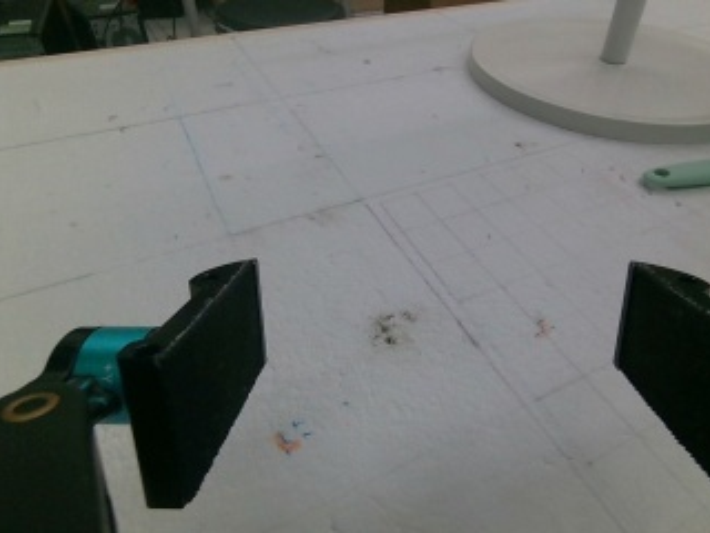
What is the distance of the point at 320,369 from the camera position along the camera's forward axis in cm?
16.6

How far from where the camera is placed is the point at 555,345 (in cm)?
17.0

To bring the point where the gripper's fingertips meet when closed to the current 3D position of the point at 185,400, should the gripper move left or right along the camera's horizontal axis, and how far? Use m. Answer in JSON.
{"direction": "left", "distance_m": 0.045}

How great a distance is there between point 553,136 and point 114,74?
1.000ft

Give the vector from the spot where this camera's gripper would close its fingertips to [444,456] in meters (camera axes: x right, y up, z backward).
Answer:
(0.008, -0.049, -0.029)

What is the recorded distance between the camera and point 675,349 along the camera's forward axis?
0.080 meters

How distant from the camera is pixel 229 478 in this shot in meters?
0.140

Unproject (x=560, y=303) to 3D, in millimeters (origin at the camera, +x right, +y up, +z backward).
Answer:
(82, -15, -185)

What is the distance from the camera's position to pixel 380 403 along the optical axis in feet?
0.511

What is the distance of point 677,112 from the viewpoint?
28.1cm

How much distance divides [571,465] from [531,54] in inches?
12.32

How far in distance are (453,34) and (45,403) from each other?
17.30 inches

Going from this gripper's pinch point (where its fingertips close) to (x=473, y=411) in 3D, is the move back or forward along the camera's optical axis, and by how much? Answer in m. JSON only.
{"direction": "forward", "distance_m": 0.040}

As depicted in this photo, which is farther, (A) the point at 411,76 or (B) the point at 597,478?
(A) the point at 411,76

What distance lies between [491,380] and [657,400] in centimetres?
7.6

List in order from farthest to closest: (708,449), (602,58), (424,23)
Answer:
(424,23) → (602,58) → (708,449)

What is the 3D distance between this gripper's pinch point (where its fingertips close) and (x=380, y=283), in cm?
8.4

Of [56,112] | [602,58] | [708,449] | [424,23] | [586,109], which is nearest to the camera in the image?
[708,449]

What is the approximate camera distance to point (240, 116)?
0.307 metres

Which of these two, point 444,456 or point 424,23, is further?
point 424,23

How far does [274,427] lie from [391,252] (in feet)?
0.298

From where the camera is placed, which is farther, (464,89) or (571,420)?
(464,89)

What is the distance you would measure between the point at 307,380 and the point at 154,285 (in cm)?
7.9

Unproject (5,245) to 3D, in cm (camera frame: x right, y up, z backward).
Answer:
(-15.0, 0.9, -21.9)

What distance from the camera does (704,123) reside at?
27.0 cm

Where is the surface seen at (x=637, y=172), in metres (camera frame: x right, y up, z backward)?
(0.157, 0.052, -0.255)

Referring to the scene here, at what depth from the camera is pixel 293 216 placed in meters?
0.230
